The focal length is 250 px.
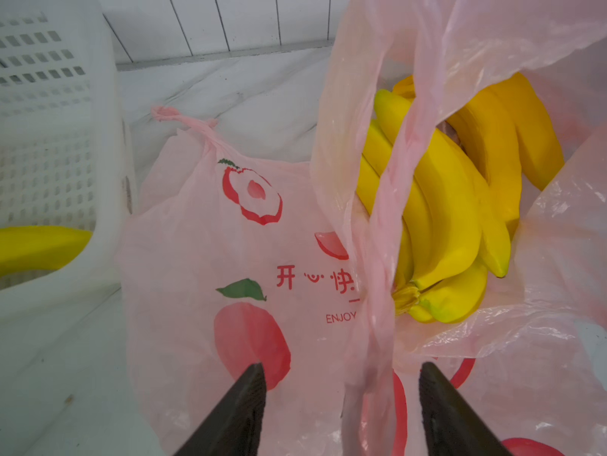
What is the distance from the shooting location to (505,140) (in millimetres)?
228

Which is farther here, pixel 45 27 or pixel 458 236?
pixel 45 27

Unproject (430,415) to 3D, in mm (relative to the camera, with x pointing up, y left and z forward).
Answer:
(-55, -40, 75)

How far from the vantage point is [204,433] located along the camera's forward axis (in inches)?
2.55

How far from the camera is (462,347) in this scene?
0.20 meters

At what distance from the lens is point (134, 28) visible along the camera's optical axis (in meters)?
0.36

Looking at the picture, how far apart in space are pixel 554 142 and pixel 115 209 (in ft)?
1.21

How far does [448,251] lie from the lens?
189 millimetres

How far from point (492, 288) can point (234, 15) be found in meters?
0.45

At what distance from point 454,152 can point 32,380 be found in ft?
1.23

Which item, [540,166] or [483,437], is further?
[540,166]

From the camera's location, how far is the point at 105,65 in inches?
8.09

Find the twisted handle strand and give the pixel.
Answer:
[381,236]

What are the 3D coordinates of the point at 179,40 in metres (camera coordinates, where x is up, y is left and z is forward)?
(0.245, 0.170, 0.380)

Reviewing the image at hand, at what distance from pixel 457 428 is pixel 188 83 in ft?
1.28

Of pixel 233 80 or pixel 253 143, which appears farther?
pixel 233 80

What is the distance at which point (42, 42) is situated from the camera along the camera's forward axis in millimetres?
279

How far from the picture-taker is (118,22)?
353 mm
